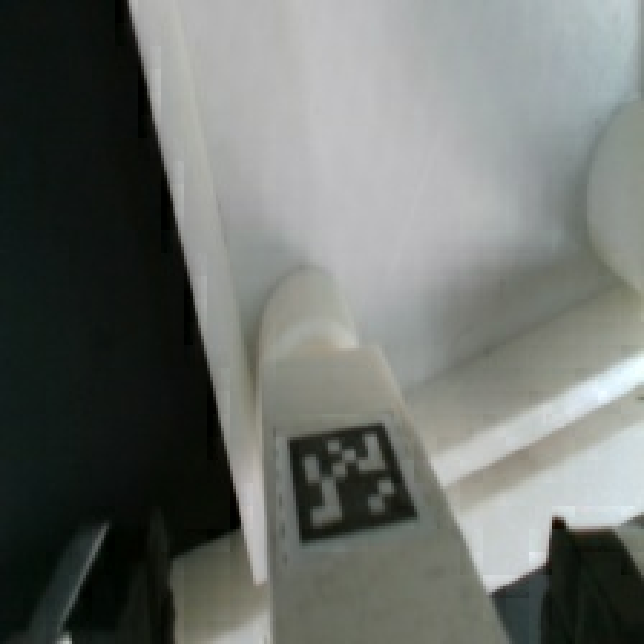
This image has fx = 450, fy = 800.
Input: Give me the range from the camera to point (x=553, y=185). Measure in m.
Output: 0.15 metres
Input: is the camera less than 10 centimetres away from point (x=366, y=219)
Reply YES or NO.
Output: NO
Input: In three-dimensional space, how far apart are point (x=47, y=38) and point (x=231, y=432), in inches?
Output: 3 inches
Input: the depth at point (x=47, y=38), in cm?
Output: 13 centimetres
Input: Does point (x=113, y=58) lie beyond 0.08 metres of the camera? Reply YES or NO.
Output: YES
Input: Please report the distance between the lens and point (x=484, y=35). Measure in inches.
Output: 6 inches
